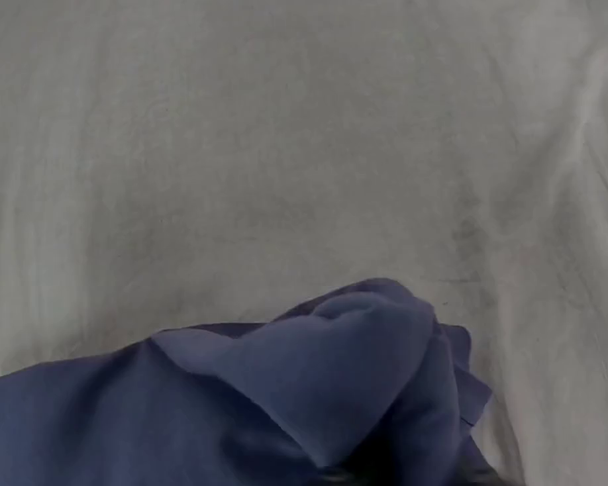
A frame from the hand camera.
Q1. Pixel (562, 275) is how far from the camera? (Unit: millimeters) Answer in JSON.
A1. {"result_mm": 176}

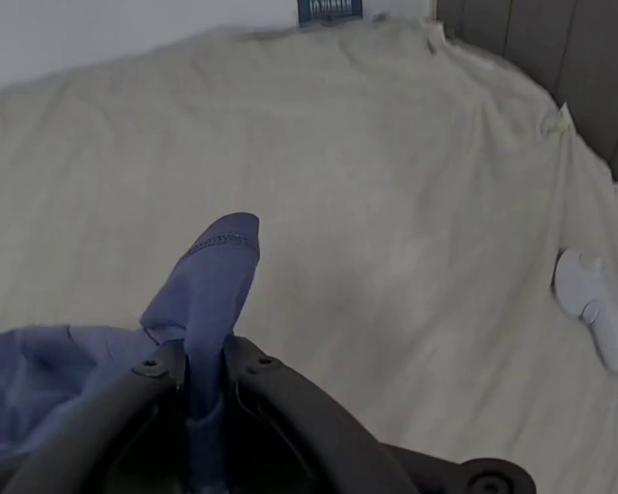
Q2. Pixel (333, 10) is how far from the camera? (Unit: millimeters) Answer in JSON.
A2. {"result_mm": 859}

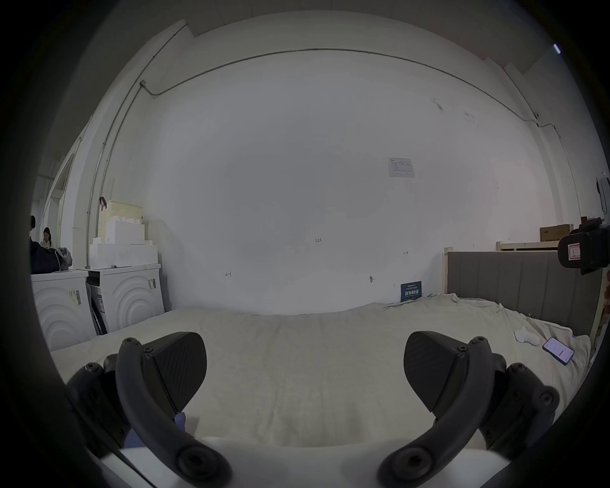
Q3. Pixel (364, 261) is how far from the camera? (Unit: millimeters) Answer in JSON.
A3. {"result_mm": 1144}

